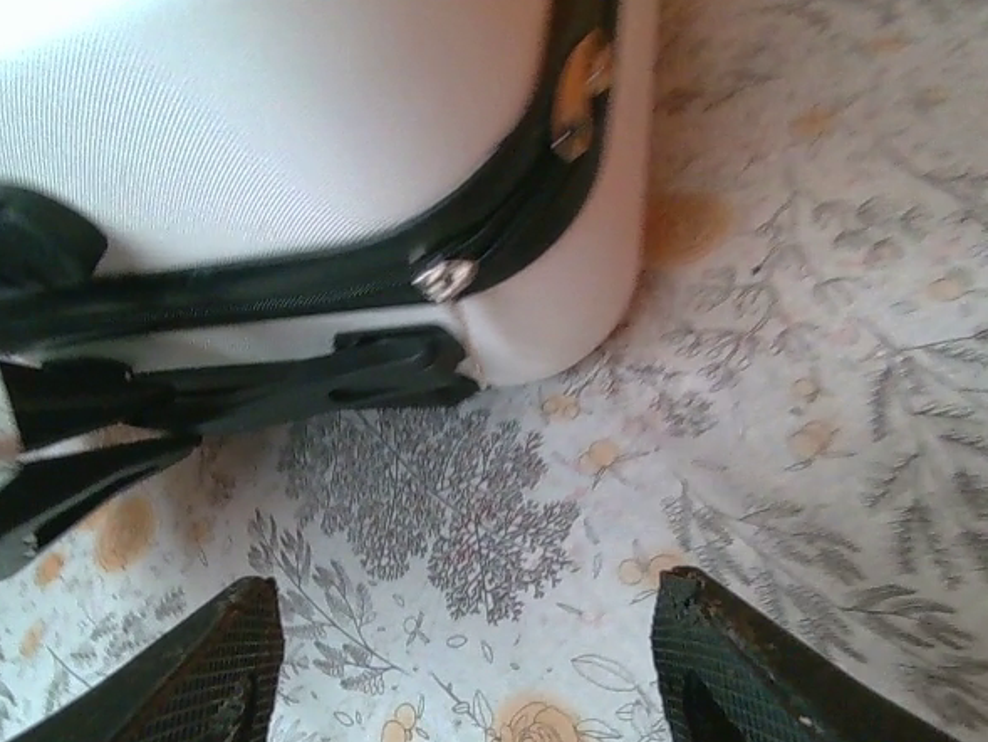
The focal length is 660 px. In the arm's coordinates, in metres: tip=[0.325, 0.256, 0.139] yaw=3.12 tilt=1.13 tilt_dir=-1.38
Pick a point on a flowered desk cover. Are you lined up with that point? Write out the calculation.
Flowered desk cover: pixel (777, 427)
Spot straight below the gripper: (649, 715)
Error right in the image ≈ 0.056 m
Error up in the image ≈ 0.081 m
Image right, in the arm's axes = (cos(yaw), sin(yaw)) = (cos(3.12), sin(3.12)) = (-1.000, 0.022)
Image up, in the arm's axes = (-sin(yaw), cos(yaw)) = (-0.022, -1.000)
Move = error right × image right + error up × image up = 0.056 × (-1.000, 0.022) + 0.081 × (-0.022, -1.000) = (-0.058, -0.080) m
New position = tip + move = (0.325, 0.256) + (-0.058, -0.080) = (0.267, 0.176) m
Distance to move = √((-0.058)² + (-0.080)²) = 0.099 m
Lined up (within 0.02 m)? 0.099 ≥ 0.02, so no
